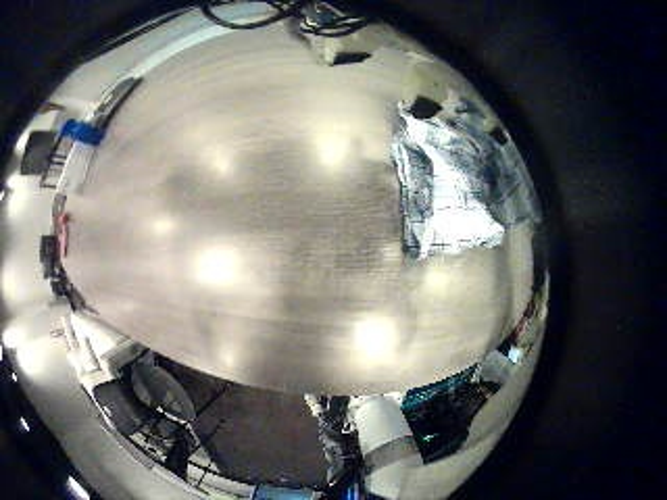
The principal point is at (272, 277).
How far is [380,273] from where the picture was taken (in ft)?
0.446

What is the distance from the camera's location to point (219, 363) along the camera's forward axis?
186mm

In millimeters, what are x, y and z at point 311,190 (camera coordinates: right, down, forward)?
(40, -86, 140)

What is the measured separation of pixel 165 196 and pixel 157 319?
181 millimetres

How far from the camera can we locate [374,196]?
0.127 m

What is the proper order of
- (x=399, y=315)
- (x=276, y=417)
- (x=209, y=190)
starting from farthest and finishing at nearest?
(x=276, y=417), (x=209, y=190), (x=399, y=315)

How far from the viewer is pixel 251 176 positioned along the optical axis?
149 millimetres

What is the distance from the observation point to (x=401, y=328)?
13.6 cm

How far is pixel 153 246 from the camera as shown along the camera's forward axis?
186 mm

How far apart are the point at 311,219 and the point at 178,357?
0.864 ft

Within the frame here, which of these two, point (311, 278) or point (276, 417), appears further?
point (276, 417)

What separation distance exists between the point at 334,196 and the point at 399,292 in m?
0.119

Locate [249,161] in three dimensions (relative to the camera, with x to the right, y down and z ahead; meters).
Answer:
(-0.025, -0.129, 0.147)

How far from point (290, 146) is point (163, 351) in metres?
0.336

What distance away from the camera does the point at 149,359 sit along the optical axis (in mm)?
1041

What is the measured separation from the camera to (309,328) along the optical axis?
0.157 metres

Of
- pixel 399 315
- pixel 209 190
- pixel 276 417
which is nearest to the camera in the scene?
pixel 399 315

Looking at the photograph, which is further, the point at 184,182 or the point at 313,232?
the point at 184,182

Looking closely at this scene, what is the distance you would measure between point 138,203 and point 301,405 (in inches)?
59.39

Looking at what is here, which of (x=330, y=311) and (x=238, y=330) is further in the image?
(x=238, y=330)

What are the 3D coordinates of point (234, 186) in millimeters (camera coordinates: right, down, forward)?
(-41, -100, 154)

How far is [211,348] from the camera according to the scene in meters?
0.186

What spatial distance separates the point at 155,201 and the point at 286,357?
10.81 inches
